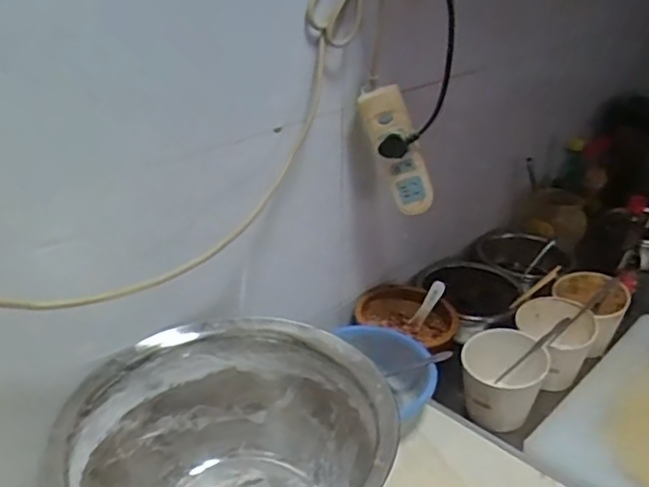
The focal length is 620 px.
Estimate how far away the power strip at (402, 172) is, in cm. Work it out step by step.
Endpoints: (375, 88), (418, 214)
Actual size ≈ 17.2 cm
Size in pixels = sqrt((418 - 375)^2 + (214 - 88)^2) = 133 px
Depth = focal length * actual size / size in pixels = 620 * 17.2 / 133 = 80.2 cm
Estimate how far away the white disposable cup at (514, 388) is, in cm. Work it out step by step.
Endpoints: (505, 328), (505, 432)
Actual size ≈ 14.7 cm
Size in pixels = 432 - 328 = 104 px
Depth = focal length * actual size / size in pixels = 620 * 14.7 / 104 = 87.6 cm
